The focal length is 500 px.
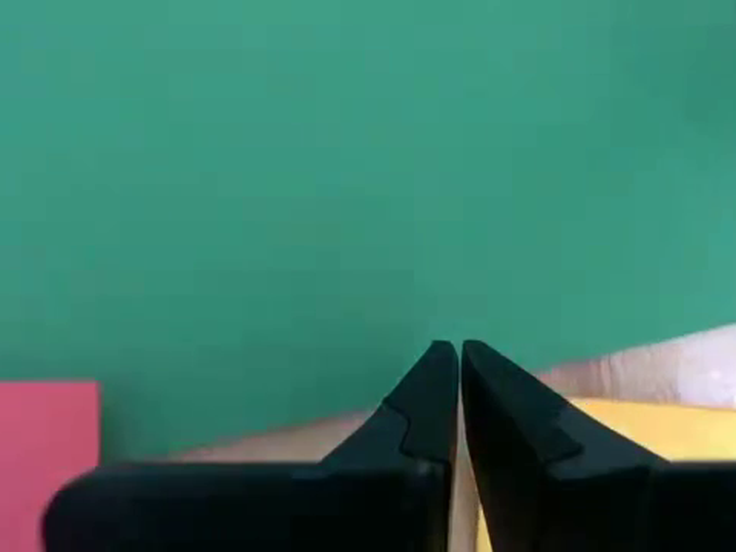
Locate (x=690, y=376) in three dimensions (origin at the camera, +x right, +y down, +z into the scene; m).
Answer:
(0.097, 0.030, 0.139)

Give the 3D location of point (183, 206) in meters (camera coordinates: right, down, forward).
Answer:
(-0.044, -0.017, 0.124)

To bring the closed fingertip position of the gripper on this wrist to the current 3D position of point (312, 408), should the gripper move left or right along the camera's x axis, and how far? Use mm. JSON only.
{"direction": "left", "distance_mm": 34}

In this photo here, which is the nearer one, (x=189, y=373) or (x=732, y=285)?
(x=189, y=373)

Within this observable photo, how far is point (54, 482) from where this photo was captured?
0.098m

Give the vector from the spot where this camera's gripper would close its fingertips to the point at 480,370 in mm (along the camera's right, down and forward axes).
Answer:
(-1, -4, -23)

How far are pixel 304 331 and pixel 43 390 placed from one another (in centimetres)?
5.2

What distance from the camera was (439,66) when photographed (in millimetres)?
147

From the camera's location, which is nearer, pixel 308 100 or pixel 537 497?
pixel 537 497

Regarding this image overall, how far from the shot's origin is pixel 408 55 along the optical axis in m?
0.146

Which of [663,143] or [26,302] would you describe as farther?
[663,143]

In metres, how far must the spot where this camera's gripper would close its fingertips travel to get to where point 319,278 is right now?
0.042

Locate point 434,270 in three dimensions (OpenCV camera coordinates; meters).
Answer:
(0.018, -0.001, 0.130)

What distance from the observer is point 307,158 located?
13.2 centimetres

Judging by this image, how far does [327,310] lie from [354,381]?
1.8 centimetres

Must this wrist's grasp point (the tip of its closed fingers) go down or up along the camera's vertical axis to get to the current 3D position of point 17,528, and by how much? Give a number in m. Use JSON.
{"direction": "down", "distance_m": 0.026}

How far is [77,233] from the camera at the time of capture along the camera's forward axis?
11.8 centimetres

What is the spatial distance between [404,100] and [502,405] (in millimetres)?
99

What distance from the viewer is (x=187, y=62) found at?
133 mm

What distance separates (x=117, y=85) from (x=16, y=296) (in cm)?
5.5

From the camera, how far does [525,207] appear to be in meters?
0.141

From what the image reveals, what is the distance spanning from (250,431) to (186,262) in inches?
1.64

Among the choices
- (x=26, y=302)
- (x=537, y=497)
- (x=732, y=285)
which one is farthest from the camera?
(x=732, y=285)

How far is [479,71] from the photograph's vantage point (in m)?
0.150

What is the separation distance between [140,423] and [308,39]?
10.7 cm

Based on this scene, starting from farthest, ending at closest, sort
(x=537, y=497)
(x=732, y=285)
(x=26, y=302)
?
(x=732, y=285) → (x=26, y=302) → (x=537, y=497)

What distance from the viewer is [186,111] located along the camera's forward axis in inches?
5.11
